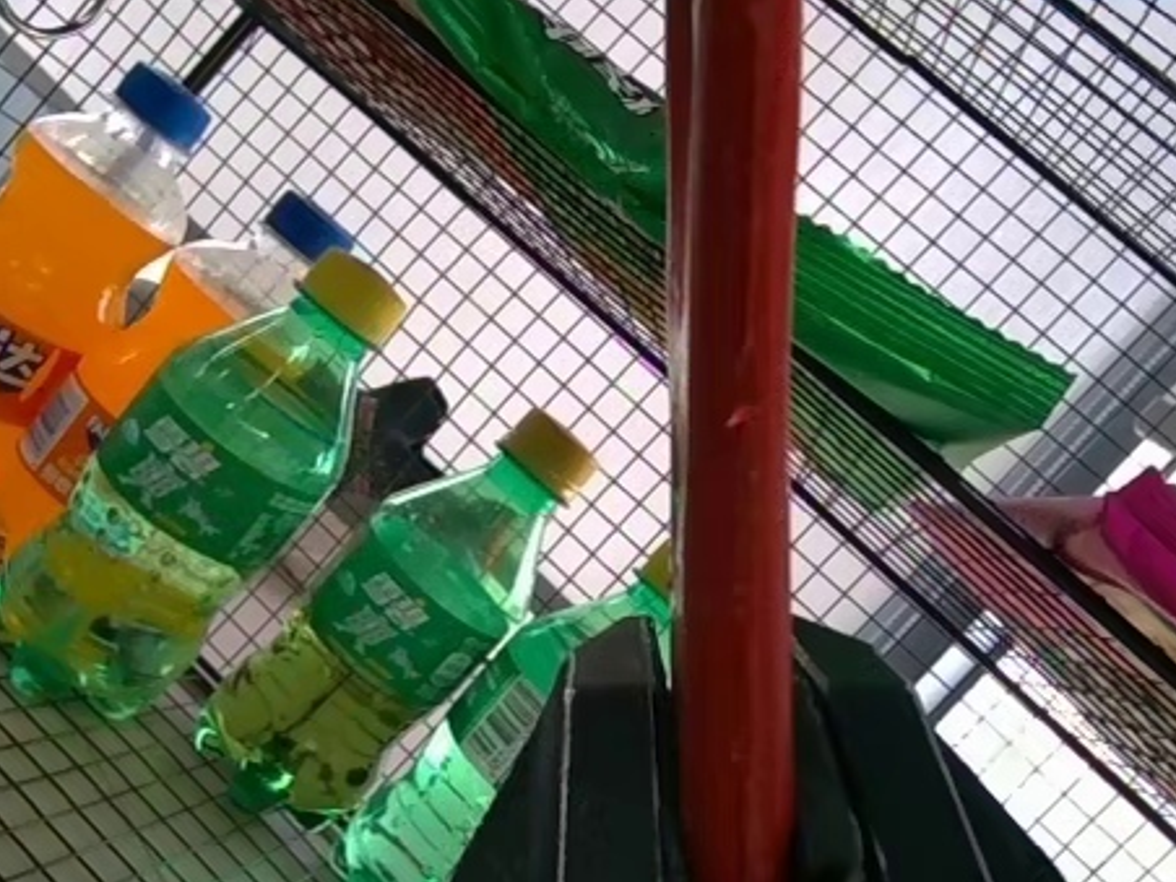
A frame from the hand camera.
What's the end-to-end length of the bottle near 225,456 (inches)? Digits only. 6.2
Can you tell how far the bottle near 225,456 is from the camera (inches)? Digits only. 11.3
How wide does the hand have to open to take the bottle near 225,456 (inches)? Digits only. 2.3
